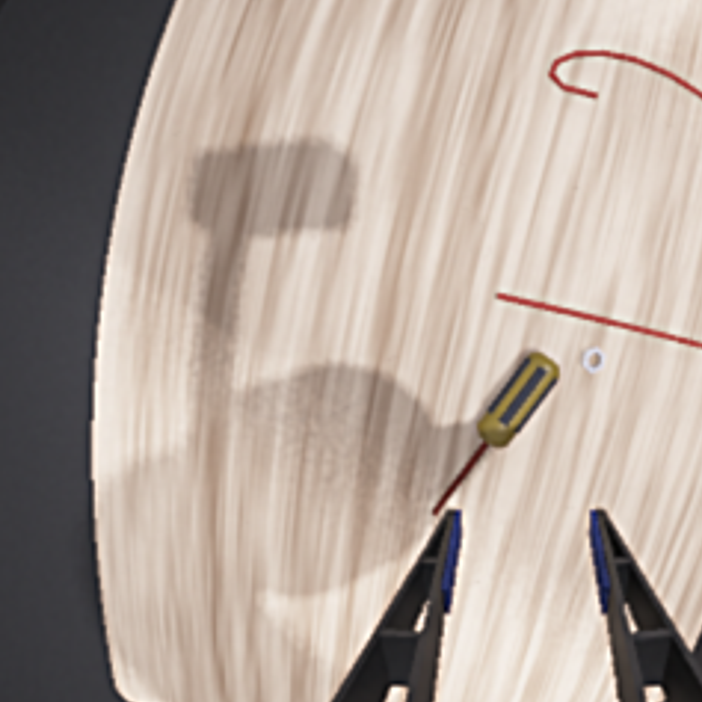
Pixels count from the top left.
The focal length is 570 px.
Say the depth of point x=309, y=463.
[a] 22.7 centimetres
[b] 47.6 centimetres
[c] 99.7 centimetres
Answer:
[a] 22.7 centimetres
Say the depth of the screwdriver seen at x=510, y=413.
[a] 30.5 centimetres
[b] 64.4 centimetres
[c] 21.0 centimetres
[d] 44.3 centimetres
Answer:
[c] 21.0 centimetres
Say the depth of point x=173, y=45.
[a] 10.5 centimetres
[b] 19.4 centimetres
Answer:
[b] 19.4 centimetres
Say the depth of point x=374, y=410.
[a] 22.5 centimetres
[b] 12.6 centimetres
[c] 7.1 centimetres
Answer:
[a] 22.5 centimetres
